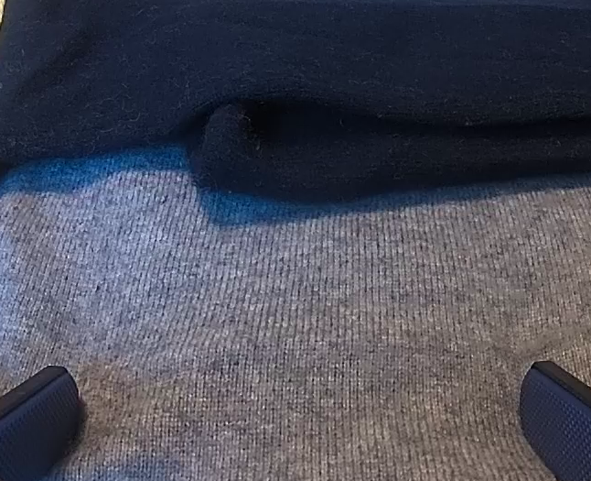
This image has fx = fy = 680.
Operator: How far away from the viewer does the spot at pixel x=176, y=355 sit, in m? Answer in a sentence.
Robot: The estimated depth of the spot at pixel x=176, y=355 from the camera is 0.152 meters.
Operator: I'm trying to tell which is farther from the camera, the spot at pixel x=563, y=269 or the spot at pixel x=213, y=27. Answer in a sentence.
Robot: Between the spot at pixel x=563, y=269 and the spot at pixel x=213, y=27, the more distant from the lens is the spot at pixel x=213, y=27.
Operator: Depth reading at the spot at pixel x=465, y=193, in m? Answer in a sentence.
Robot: Measured from the camera, the spot at pixel x=465, y=193 is 0.193 meters away.
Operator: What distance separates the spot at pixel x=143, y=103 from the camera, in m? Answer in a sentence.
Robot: The camera sees the spot at pixel x=143, y=103 at a depth of 0.199 meters.
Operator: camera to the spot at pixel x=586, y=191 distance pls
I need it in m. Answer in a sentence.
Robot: The distance from the camera to the spot at pixel x=586, y=191 is 0.194 meters.
